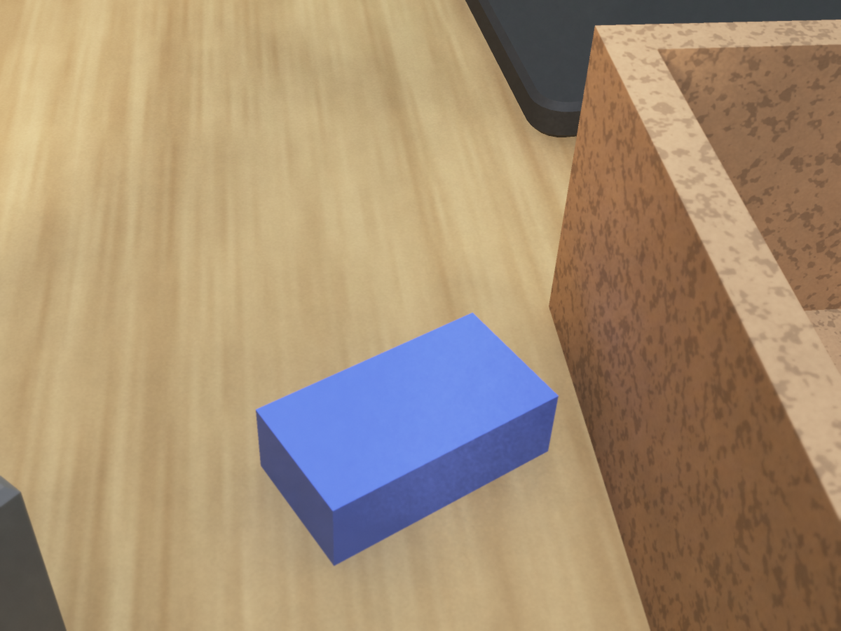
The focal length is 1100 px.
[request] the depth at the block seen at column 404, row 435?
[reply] 21.2 centimetres
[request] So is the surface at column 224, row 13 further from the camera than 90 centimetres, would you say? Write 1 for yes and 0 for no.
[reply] 0
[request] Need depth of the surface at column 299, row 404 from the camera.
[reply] 21.7 centimetres
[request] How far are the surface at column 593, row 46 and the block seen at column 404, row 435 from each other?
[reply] 8.5 centimetres
